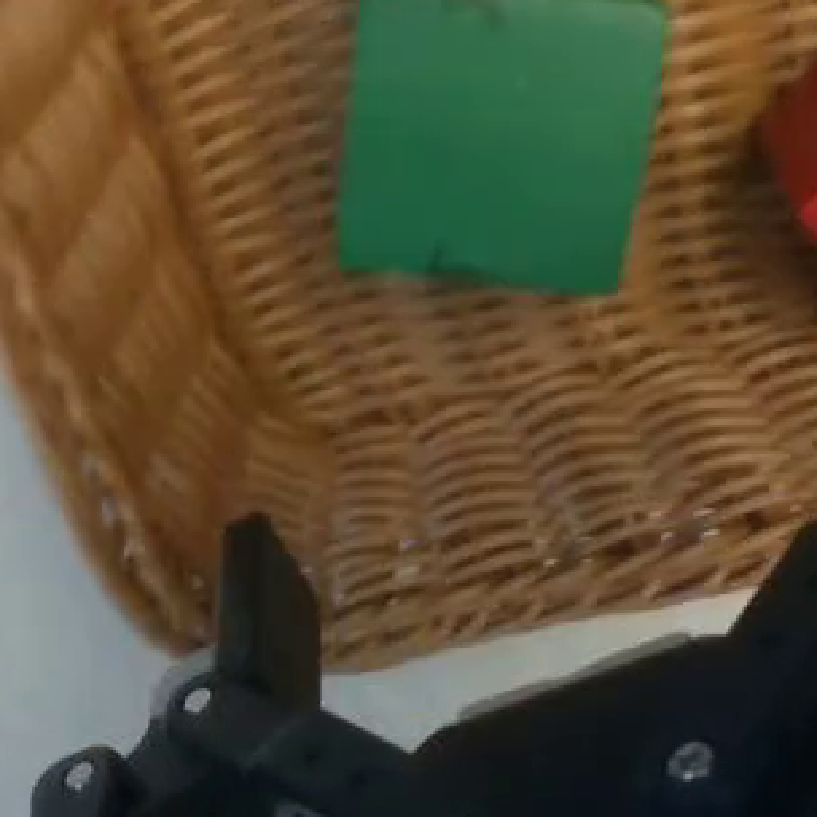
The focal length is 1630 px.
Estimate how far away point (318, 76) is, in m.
0.319
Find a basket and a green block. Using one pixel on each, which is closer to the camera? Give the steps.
Basket: pixel (482, 463), depth ~ 34.6 cm
Green block: pixel (506, 95), depth ~ 26.7 cm
Depths: 26.7 < 34.6
Answer: green block
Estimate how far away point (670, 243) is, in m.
0.335
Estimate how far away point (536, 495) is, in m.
0.338
